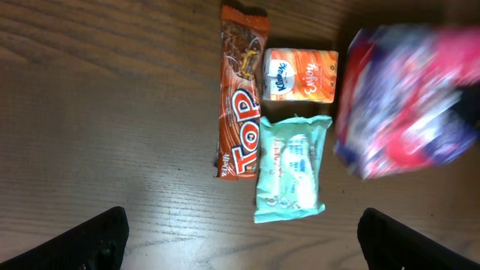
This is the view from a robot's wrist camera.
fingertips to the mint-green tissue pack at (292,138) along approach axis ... 6in
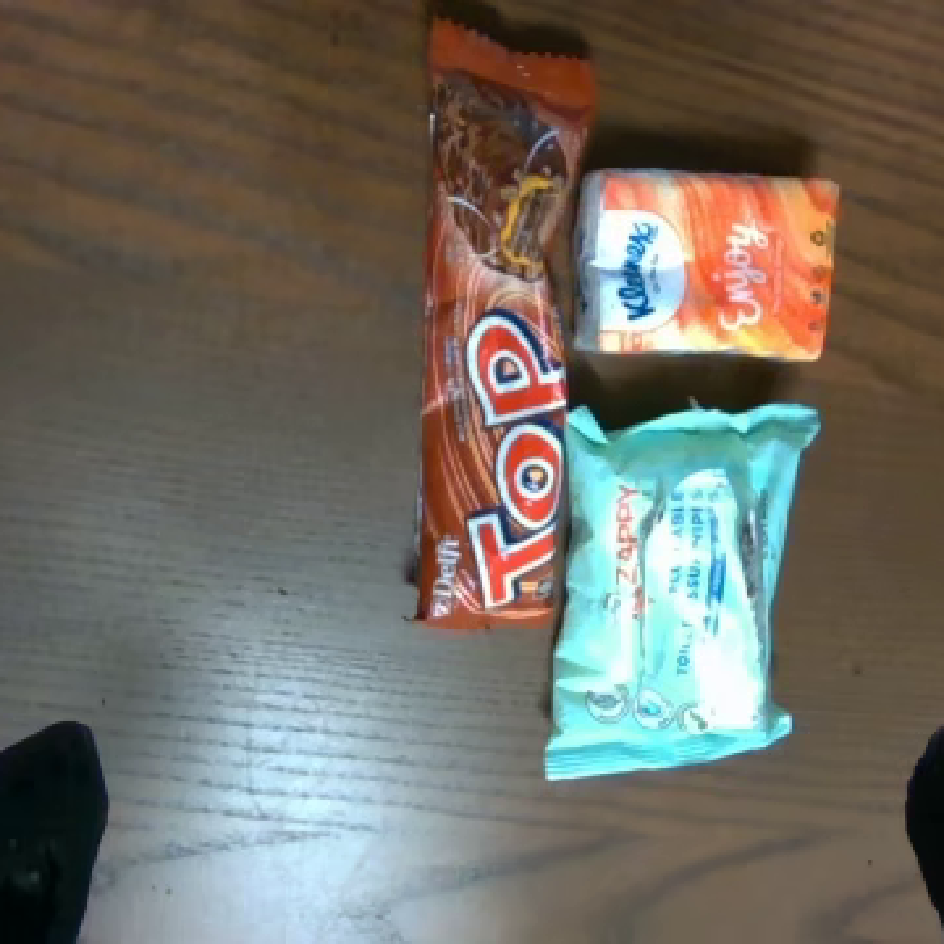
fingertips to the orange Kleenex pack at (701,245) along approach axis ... 7in
